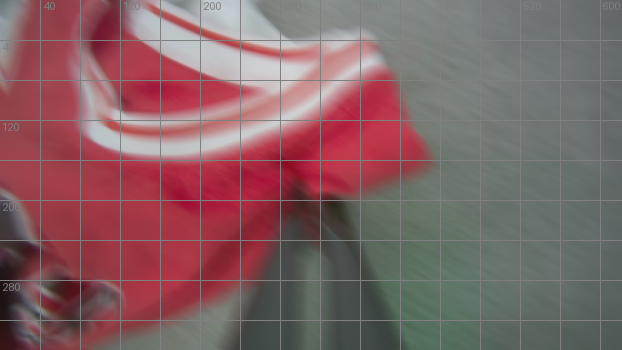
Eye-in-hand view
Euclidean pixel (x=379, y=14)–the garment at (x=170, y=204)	0.126 meters
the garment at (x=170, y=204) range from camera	0.096 meters
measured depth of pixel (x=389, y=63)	0.104 meters
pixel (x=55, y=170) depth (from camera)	0.099 meters
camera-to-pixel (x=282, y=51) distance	0.102 meters
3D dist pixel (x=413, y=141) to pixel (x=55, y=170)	0.151 meters
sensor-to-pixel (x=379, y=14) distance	0.109 meters
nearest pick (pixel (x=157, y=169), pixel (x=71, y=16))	pixel (x=157, y=169)
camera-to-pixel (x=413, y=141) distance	0.088 meters
